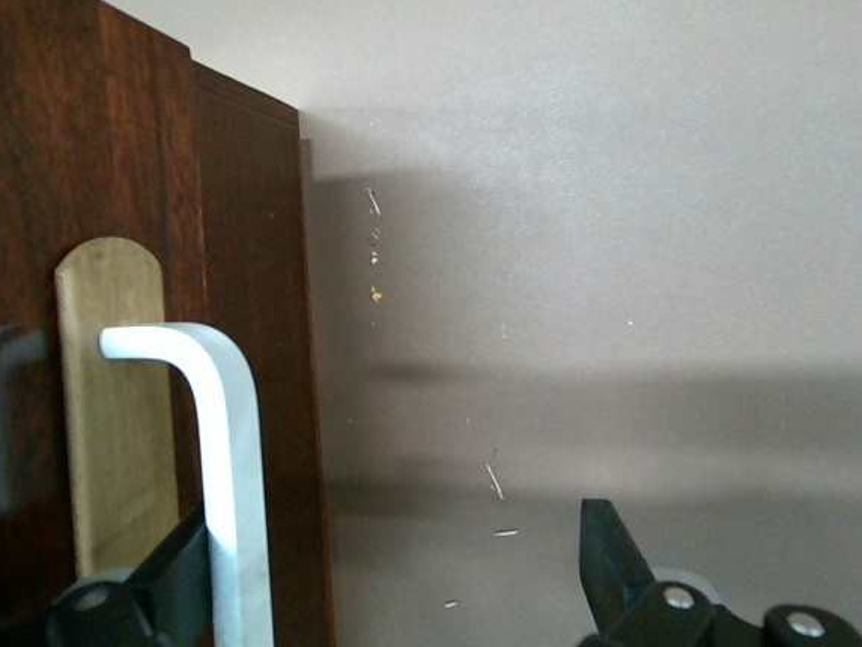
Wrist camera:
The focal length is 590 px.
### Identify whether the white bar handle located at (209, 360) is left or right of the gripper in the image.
Looks like left.

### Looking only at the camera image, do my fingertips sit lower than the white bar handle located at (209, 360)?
Yes.

